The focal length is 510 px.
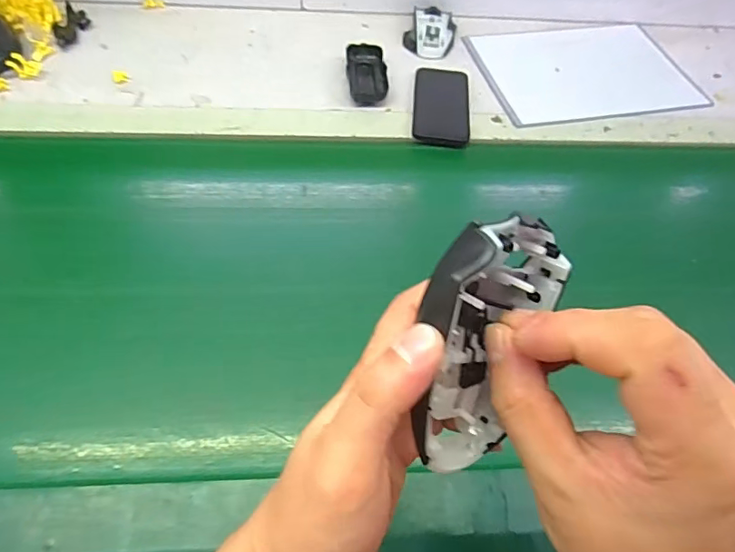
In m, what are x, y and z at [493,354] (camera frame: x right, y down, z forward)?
(0.053, 0.033, 0.216)

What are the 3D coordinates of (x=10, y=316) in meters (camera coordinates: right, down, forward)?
(-0.736, 0.083, 1.051)

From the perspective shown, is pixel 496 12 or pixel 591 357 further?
pixel 496 12

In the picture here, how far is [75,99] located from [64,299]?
0.575m

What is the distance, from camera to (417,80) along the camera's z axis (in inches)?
27.53

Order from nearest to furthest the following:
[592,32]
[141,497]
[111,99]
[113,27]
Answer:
1. [141,497]
2. [111,99]
3. [113,27]
4. [592,32]

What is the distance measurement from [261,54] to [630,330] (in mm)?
677

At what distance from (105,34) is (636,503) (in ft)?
2.682

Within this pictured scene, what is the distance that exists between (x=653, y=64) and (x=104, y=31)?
79.9 cm

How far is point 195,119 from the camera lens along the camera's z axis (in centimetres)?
63.8

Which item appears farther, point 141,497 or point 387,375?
point 141,497

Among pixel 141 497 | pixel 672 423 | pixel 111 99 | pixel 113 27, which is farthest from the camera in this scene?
pixel 113 27

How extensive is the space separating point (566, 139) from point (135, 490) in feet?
2.010

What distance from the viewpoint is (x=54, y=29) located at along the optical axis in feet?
2.285

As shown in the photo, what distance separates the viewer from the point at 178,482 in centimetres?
41.3

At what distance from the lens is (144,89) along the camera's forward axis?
65.9cm

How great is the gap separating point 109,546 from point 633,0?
3.167 ft

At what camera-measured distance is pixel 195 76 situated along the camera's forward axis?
0.677 m

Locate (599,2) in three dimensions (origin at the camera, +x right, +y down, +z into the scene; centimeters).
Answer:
(35.7, -42.1, 78.6)

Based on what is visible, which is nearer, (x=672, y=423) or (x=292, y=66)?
(x=672, y=423)

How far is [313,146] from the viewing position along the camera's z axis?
2.178 ft

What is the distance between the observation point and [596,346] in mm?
169

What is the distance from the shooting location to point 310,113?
66.3 centimetres
